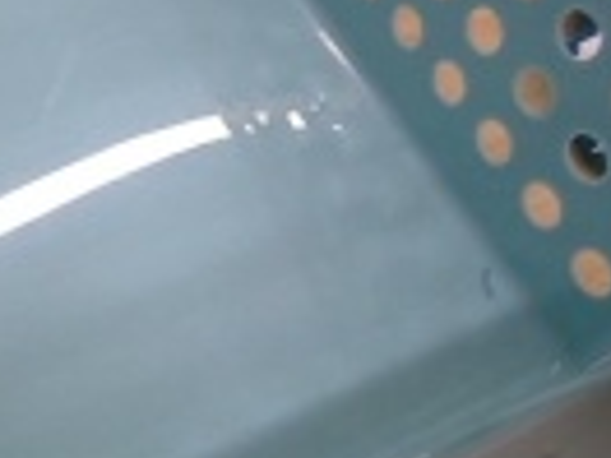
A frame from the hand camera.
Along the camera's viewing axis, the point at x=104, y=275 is 187 mm out.
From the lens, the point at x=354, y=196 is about 211 mm away.
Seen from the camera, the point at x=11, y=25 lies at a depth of 210 mm.
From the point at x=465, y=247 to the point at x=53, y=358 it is 86 mm.
